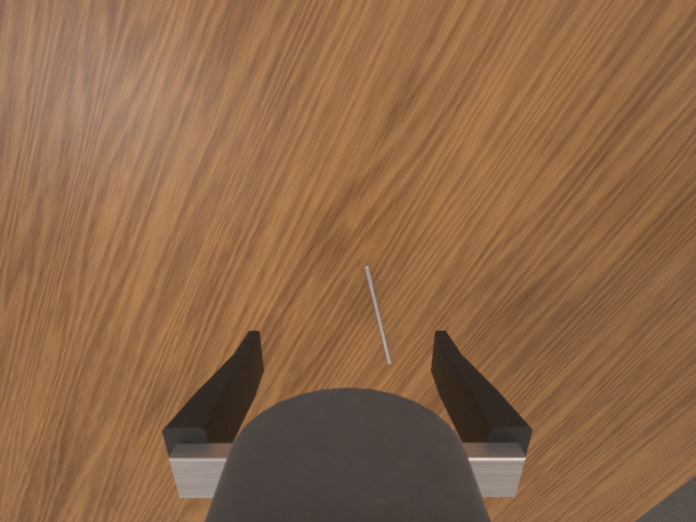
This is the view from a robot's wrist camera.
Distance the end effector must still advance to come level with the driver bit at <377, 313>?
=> Approx. 7.5cm.
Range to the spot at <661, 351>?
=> Approx. 26.0cm.
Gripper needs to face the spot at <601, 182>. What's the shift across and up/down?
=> 15.4cm to the right, 6.4cm up.
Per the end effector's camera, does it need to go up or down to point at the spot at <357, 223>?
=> Up.
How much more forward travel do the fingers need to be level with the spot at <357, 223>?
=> Approx. 7.8cm.
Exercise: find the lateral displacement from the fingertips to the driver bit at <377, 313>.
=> 2.1cm to the right.
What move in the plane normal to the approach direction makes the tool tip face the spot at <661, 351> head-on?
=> 23.4cm to the right, 6.1cm down.
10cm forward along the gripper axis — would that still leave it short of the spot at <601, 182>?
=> No.
